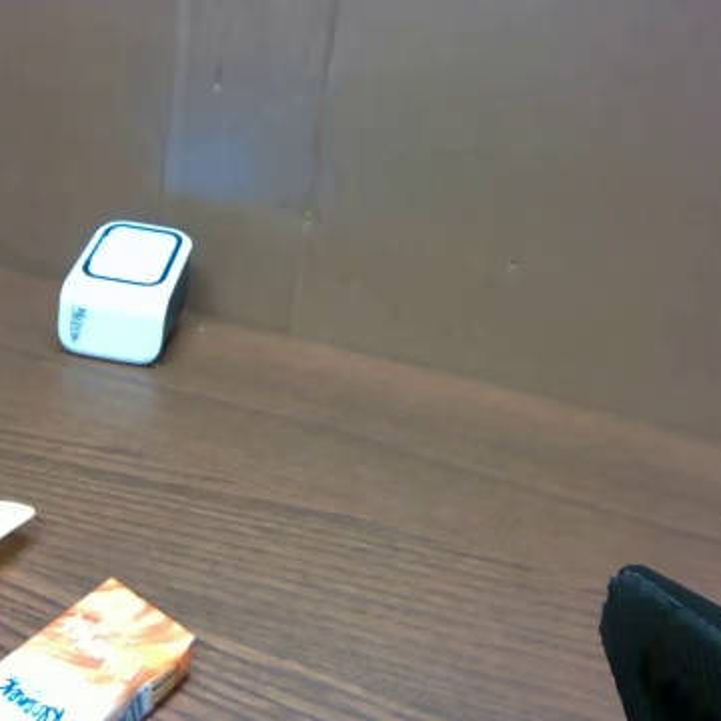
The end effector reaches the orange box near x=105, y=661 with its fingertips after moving 77 millimetres to the left, 147 millimetres down and 112 millimetres forward.
